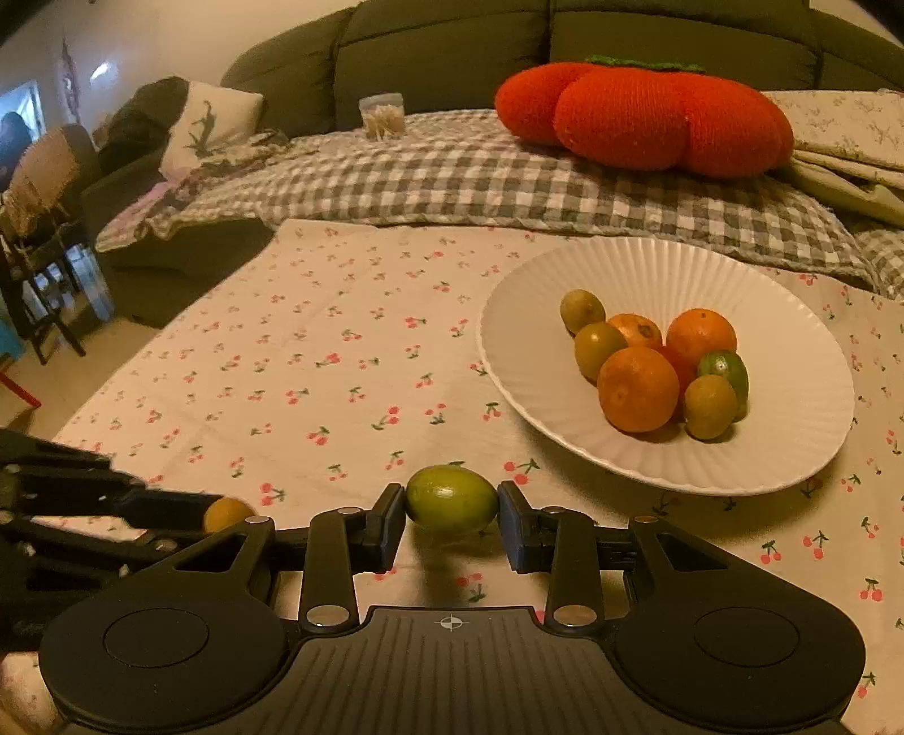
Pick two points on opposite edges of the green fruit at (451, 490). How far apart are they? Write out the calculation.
Real size ≈ 2.3 cm
Opposite edges: (451, 465), (451, 535)
Size in the image = 535 - 465 = 70 px
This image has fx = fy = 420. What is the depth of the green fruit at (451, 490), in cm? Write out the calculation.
Depth = focal length * real size / size in the image = 420 * 2.3 / 70 = 13.8 cm
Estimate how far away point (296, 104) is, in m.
0.93
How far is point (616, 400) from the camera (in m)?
0.17
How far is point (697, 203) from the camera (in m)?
0.32
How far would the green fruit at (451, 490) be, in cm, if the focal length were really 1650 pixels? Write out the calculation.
Depth = focal length * real size / size in the image = 1650 * 2.3 / 70 = 54.2 cm
